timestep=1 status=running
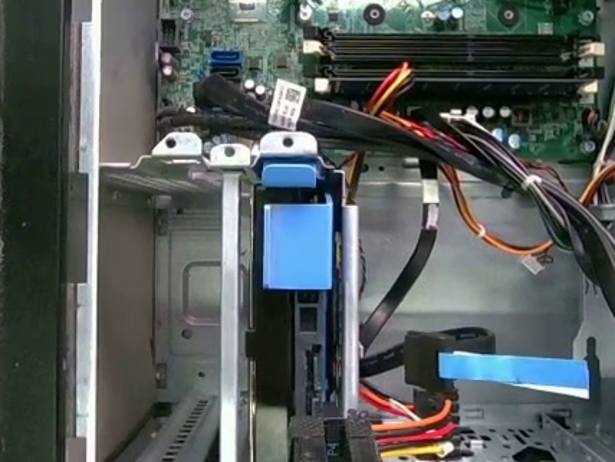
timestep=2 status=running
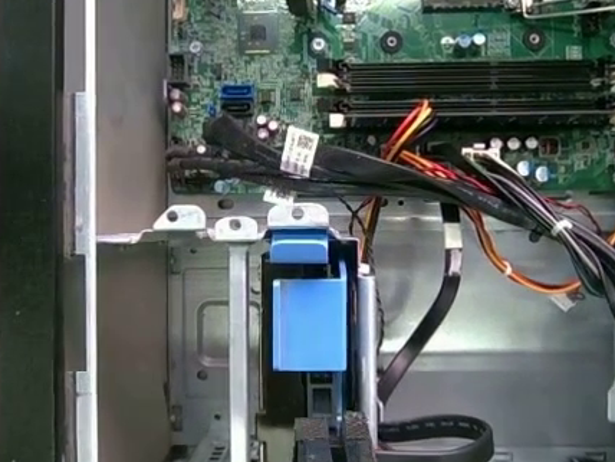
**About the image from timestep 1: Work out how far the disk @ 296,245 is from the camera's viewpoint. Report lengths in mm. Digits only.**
174

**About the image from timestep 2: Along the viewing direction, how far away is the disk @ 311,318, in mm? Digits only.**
163

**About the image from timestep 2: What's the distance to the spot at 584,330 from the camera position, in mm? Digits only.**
316

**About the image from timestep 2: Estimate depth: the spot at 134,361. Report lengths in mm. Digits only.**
254

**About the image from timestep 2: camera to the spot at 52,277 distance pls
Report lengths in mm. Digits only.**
149

